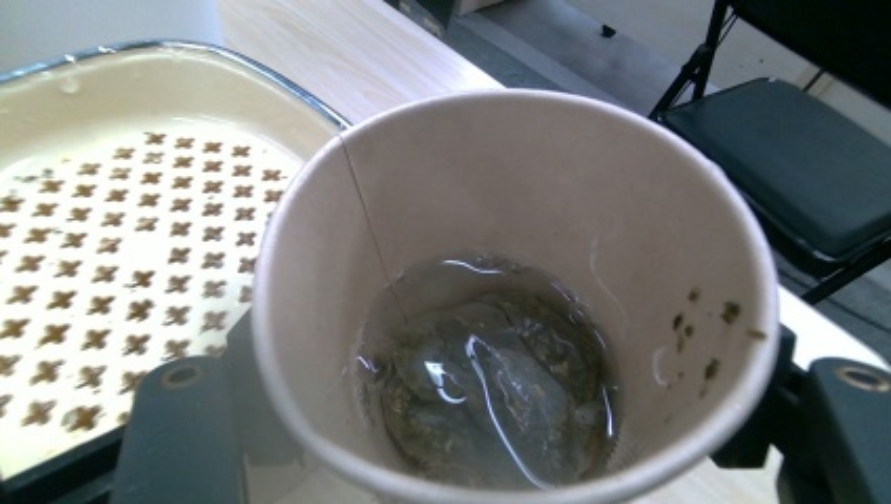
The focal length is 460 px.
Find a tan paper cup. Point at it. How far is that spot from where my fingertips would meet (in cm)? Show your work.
Where the fingertips would meet: pixel (480, 278), depth ≈ 11.2 cm
Tan paper cup: pixel (532, 175), depth ≈ 11.1 cm
Forward = object depth - fingertip depth = 11.1 - 11.2 = -0.1 cm
Right of the fingertips ≈ 1.3 cm
Down from the fingertips ≈ -2.5 cm
Total distance = √(forward² + right² + down²) = √((-0.1)² + 1.3² + (-2.5)²) = 2.8 cm
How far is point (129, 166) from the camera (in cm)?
16.8
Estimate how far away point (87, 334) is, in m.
0.129
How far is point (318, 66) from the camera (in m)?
0.399
